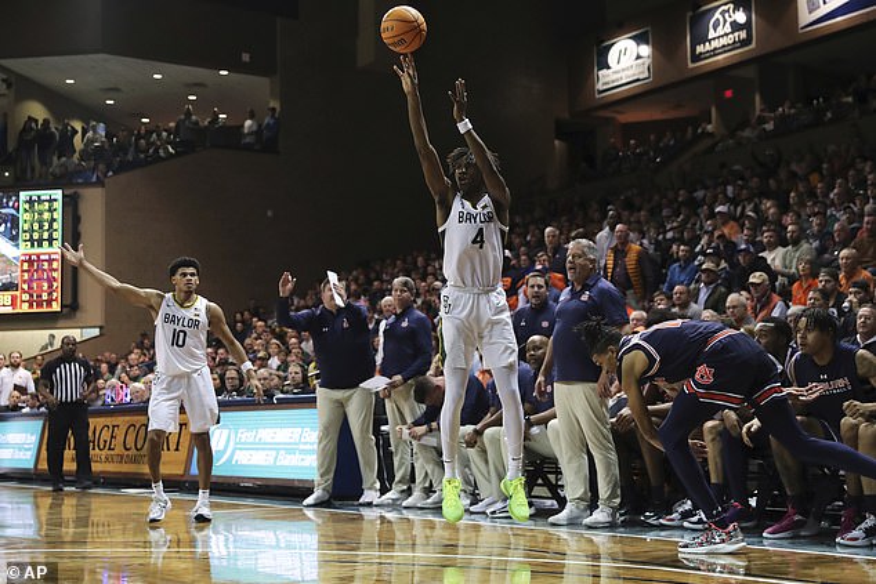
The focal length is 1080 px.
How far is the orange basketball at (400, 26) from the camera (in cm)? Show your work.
Opposite edges: (403, 5), (403, 54)
Real size ≈ 31.2 cm
Size in pixels = 54 - 5 = 49 px
Distance from the camera = focal length × real size / size in pixels = 1080 × 31.2 / 49 = 687.7 cm
